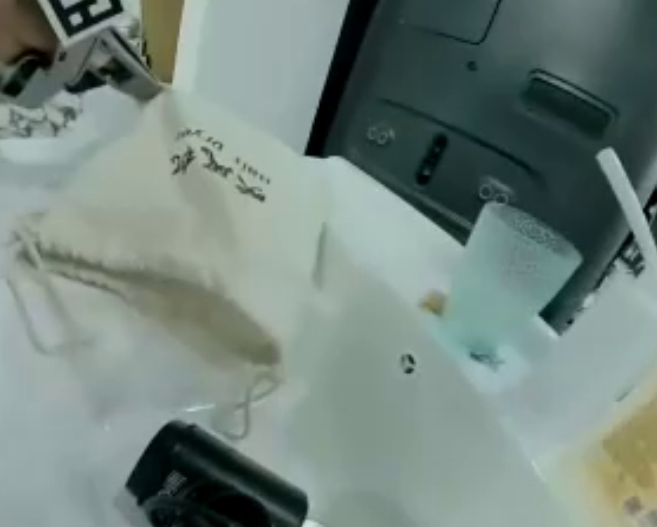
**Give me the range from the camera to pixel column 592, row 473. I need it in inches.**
6.7 inches from the camera.

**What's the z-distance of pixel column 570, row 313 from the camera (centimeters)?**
Close to 57.0 centimeters.

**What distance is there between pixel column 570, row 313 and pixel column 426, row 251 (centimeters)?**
They're about 37.7 centimeters apart.

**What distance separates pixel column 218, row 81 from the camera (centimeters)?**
It's about 59.0 centimeters away.

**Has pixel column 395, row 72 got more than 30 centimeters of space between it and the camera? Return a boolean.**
true

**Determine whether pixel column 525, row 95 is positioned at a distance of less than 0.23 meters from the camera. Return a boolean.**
false

